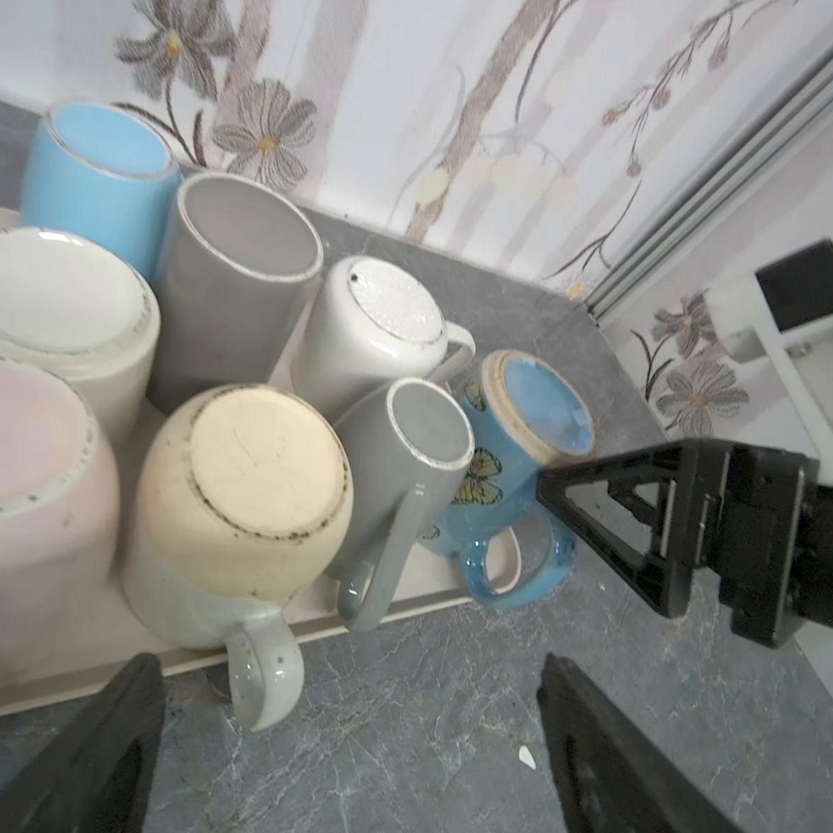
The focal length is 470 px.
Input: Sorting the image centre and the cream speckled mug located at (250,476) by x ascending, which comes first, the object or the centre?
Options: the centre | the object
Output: the object
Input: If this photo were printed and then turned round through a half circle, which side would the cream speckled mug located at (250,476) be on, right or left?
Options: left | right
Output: right
